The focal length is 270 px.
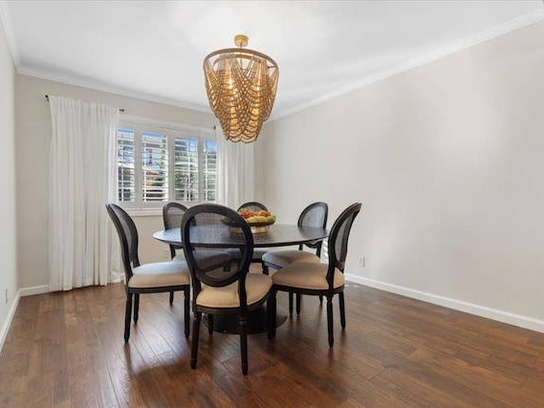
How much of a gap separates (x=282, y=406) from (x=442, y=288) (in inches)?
83.2

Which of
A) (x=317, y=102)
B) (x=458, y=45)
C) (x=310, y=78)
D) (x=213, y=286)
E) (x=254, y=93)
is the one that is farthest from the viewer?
(x=317, y=102)

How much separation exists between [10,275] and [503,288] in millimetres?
4307

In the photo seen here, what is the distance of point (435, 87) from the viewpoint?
2.77 meters

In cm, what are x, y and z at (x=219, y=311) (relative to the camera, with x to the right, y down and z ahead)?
(-32, 65, 165)

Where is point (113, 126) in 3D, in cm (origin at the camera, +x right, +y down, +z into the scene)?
(-198, -96, 337)

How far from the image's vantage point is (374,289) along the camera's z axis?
126 inches

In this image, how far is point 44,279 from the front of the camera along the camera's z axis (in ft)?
9.87

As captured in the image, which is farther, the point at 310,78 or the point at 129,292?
the point at 310,78

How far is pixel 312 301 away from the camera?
112 inches

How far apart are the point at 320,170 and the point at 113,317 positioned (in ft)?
9.84

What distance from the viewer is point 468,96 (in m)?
2.56

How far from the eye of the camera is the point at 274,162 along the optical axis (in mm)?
4741

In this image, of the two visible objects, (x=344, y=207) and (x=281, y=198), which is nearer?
(x=344, y=207)

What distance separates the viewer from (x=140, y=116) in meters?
3.68

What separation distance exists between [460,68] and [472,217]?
4.57ft

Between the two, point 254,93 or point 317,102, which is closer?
point 254,93

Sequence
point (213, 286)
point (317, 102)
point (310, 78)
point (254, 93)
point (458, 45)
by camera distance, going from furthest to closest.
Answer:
point (317, 102), point (310, 78), point (458, 45), point (254, 93), point (213, 286)

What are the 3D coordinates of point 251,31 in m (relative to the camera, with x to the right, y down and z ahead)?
(-0.17, -1.48, 2.34)

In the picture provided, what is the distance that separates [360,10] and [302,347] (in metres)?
2.55

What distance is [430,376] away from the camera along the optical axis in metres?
1.64

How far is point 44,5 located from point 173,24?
0.92 metres

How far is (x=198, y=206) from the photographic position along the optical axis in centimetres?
156
